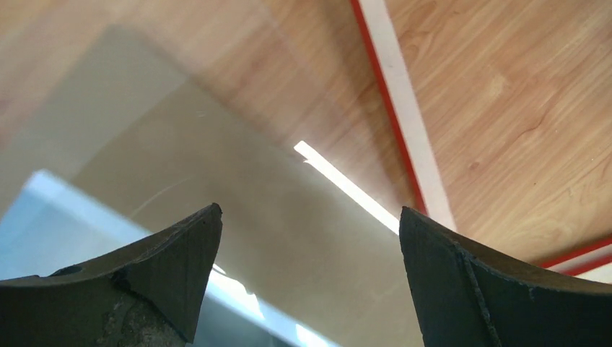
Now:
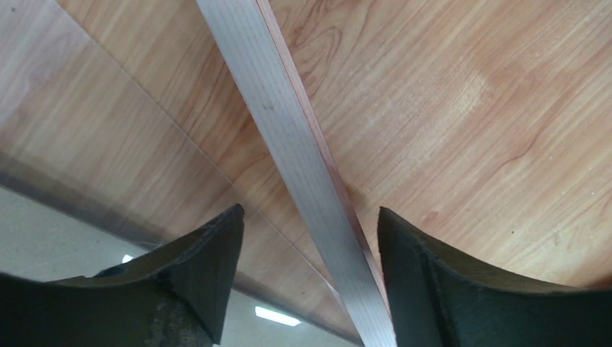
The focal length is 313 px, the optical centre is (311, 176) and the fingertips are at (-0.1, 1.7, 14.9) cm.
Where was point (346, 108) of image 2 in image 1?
[420, 89]
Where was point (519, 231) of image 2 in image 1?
[539, 183]
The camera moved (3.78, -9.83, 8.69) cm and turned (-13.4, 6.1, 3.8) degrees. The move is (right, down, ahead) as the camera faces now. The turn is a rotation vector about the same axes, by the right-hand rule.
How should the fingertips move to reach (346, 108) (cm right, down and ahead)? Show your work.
In image 1: (420, 89)
Lens distortion: small
With the camera's turn undone = (420, 89) rotated by (13.4, -6.1, -3.8) degrees = (384, 1)
Disparity in y = 1 − 108 = -107 px
Pixels from centre = 1 − 176 = -175 px
Depth = (focal length × move down − pixels from centre × move ahead) / disparity = (313 × (-9.83) − (-175) × 8.69) / (-107) = (-3076.79 − (-1520.75)) / (-107) = -1556.04 / (-107) = 14.5 cm
Right of the camera = (x − centre x) × depth / focal length = (346 − 311) × 14.5 / 313 = 1.6 cm
Down from the camera = (y − centre y) × depth / focal length = (108 − 176) × 14.5 / 313 = -3.2 cm
Offset = (right, down, depth) − fingertips = (1.6, -3.2, 14.5) − (-0.1, 1.7, 14.9) = (1.7, -4.9, -0.4) cm
If I closed now, would that point be between the fingertips? no
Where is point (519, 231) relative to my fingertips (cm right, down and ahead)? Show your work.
In image 1: (539, 183)
Lens distortion: small
With the camera's turn undone = (539, 183) rotated by (13.4, -6.1, -3.8) degrees = (494, 97)
Disparity in y = 97 − 231 = -134 px
Pixels from centre = 97 − 176 = -79 px
Depth = (focal length × move down − pixels from centre × move ahead) / disparity = (313 × (-9.83) − (-79) × 8.69) / (-134) = (-3076.79 − (-686.51)) / (-134) = -2390.28 / (-134) = 17.8 cm
Right of the camera = (x − centre x) × depth / focal length = (519 − 311) × 17.8 / 313 = 11.8 cm
Down from the camera = (y − centre y) × depth / focal length = (231 − 176) × 17.8 / 313 = 3.1 cm
Offset = (right, down, depth) − fingertips = (11.8, 3.1, 17.8) − (-0.1, 1.7, 14.9) = (11.9, 1.4, 2.9) cm
If I closed now, would that point be between the fingertips? no
